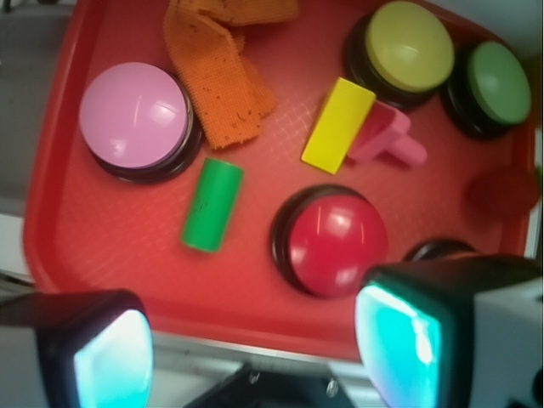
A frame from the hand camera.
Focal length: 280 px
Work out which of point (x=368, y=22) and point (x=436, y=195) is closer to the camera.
point (x=368, y=22)
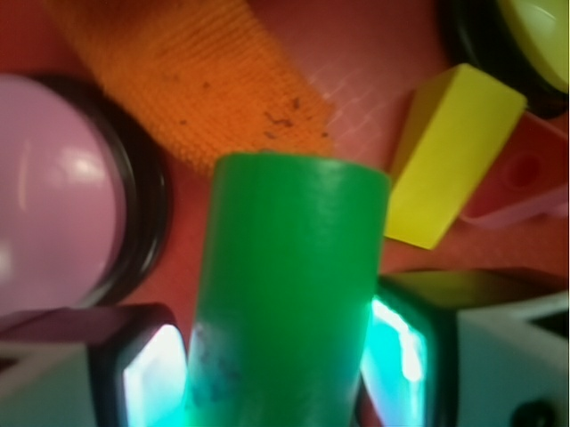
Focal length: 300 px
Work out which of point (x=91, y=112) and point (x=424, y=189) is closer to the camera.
point (x=91, y=112)
